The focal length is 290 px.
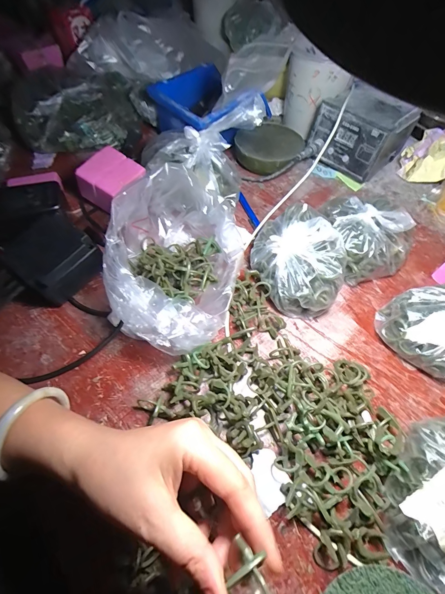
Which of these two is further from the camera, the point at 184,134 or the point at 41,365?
the point at 184,134

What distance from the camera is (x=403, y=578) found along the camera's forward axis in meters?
0.211

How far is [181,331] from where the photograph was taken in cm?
27.3

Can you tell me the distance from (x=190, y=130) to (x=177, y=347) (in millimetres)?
286

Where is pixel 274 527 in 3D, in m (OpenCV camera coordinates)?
(0.043, 0.192, 0.243)

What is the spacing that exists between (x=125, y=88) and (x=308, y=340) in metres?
0.532

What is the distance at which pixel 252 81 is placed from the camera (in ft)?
1.366

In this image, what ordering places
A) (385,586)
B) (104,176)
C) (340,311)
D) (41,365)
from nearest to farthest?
(385,586) < (41,365) < (340,311) < (104,176)

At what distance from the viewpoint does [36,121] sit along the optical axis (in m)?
0.469

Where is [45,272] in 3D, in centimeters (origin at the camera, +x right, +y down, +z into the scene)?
(-18.3, -2.6, 30.2)

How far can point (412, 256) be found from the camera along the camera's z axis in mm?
406

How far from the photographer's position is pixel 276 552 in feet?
0.550

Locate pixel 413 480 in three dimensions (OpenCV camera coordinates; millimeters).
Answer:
(154, 147, 234)

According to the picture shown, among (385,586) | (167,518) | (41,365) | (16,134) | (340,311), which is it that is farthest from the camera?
(16,134)

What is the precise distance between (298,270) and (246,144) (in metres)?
0.273

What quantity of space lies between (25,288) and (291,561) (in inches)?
13.77

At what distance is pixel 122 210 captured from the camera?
32.4 cm

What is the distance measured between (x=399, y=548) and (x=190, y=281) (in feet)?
1.020

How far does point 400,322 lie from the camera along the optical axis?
1.025 ft

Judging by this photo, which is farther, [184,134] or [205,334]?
[184,134]

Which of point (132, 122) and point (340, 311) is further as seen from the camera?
point (132, 122)

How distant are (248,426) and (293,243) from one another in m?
0.197

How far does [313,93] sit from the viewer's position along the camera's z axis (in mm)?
470
